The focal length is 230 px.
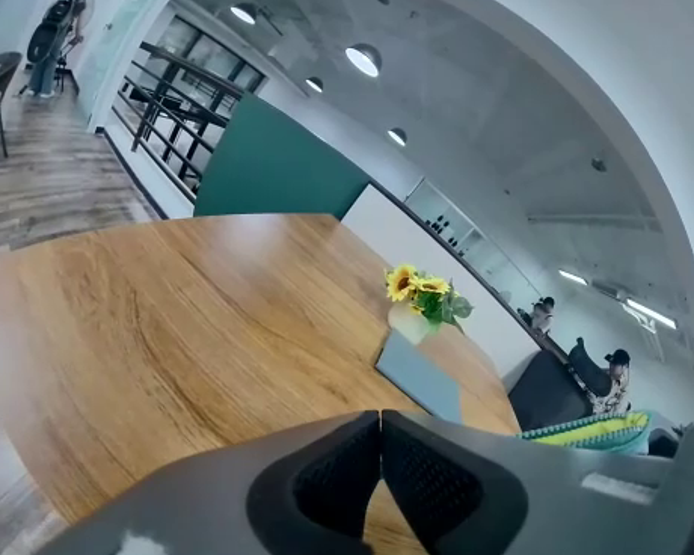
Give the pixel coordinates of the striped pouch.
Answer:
(596, 432)

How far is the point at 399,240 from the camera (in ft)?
3.006

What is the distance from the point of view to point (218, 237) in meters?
0.384

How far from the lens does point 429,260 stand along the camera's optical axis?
2.935 ft

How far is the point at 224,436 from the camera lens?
0.164 meters

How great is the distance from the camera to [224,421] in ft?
0.577

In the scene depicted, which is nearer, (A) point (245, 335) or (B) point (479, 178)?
(A) point (245, 335)

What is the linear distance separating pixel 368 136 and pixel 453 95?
7.610ft

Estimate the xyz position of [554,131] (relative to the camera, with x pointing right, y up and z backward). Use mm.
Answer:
(2747, 2131, -2097)

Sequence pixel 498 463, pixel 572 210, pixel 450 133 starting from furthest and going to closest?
pixel 450 133
pixel 572 210
pixel 498 463

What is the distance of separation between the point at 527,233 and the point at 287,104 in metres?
6.868

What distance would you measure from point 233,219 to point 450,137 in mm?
5647

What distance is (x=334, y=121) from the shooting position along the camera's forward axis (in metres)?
5.222

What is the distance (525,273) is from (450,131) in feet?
12.436

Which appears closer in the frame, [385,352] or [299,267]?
[385,352]

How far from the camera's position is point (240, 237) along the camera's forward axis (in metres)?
0.428

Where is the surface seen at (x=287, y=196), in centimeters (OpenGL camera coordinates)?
(-26.4, 35.3, -98.2)

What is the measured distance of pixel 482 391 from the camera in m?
0.550
